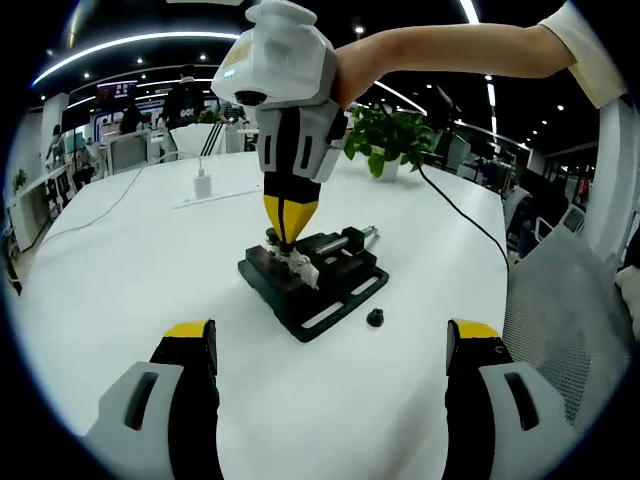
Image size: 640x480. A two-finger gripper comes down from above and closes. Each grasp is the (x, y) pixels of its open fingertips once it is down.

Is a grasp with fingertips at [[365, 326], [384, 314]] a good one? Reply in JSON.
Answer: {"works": true}

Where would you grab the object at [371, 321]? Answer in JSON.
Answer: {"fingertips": [[363, 328], [384, 311]]}

